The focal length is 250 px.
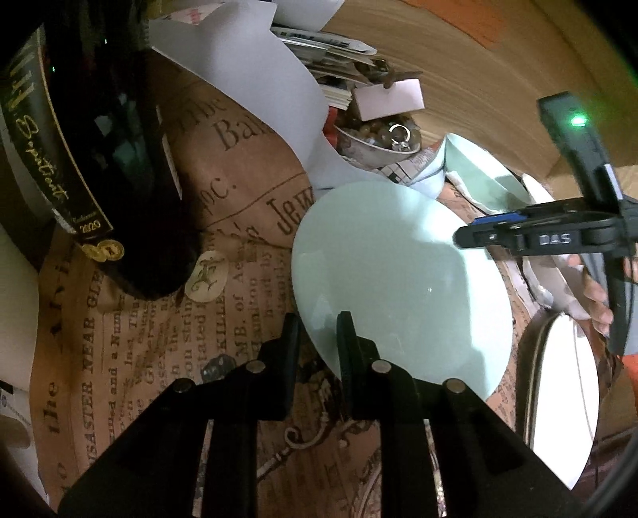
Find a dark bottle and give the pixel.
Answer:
[100, 159]

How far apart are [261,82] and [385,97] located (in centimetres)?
13.1

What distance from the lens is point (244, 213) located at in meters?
0.138

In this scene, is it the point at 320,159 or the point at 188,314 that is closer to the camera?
the point at 188,314

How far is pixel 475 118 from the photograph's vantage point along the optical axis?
0.264 metres

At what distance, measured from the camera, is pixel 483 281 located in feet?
0.564

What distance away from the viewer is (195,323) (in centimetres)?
11.7

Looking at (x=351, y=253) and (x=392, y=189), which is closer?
(x=351, y=253)

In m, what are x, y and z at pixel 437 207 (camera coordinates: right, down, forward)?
(0.106, -0.045, 0.199)

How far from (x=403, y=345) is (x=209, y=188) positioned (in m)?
0.145

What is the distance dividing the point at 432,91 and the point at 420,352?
301 millimetres

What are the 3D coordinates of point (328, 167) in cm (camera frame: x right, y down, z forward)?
(0.8, -7.1, 18.4)

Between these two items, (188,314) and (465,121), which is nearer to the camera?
(188,314)

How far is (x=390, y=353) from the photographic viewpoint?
12.8 cm

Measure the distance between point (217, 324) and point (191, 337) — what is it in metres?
0.017

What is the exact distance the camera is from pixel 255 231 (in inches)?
5.68

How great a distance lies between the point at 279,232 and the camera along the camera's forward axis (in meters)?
0.146

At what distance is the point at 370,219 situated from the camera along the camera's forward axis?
17.5 cm
